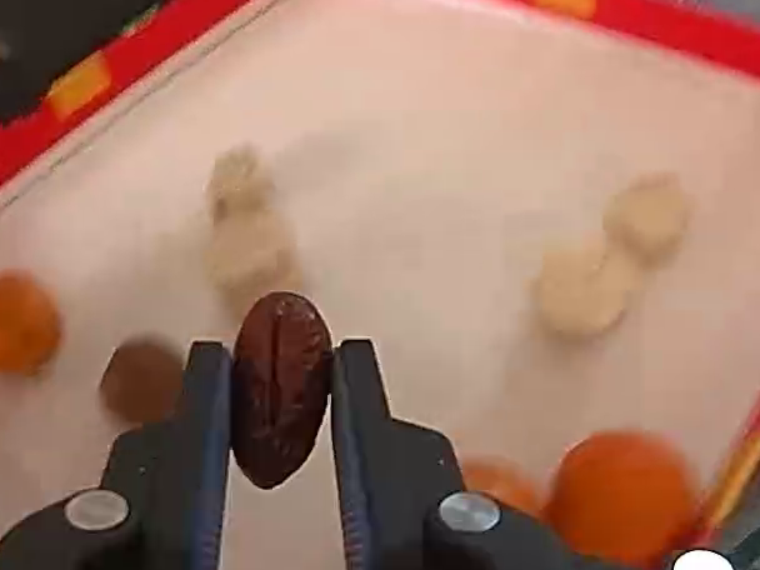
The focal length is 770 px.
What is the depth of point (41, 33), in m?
0.97
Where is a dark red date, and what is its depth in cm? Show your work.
Position in the image: (279, 401)
Endpoints: (276, 486), (285, 292)
Size in the image = √((285 - 276)² + (486 - 292)²) = 194 px
Actual size ≈ 3.1 cm
Distance from the camera = focal length · actual size / size in the image = 770 · 3.1 / 194 = 12.3 cm
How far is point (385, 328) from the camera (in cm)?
20.0
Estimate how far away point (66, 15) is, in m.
0.97
